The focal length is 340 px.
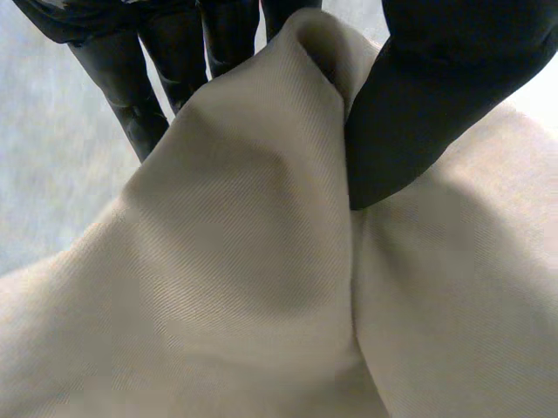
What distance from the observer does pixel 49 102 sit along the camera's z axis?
0.478 meters

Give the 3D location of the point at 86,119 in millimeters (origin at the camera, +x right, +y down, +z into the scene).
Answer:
(-282, -135, 495)

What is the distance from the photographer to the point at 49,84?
1.555 feet

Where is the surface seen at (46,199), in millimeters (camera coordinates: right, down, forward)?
(-346, -18, 503)

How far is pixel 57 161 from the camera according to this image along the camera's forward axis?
497mm

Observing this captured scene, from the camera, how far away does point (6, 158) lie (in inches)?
18.86

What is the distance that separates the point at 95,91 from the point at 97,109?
0.024 metres

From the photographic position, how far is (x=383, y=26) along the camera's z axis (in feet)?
1.924

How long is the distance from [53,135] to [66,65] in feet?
0.327

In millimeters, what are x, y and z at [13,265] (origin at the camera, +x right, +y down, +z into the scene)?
(-400, 80, 510)

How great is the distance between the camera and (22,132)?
47.7 centimetres

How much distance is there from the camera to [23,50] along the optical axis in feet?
1.504

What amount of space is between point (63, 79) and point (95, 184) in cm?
15.2

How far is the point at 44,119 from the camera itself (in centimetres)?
48.1

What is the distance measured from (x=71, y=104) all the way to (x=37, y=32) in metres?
0.097

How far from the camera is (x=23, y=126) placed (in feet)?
1.564
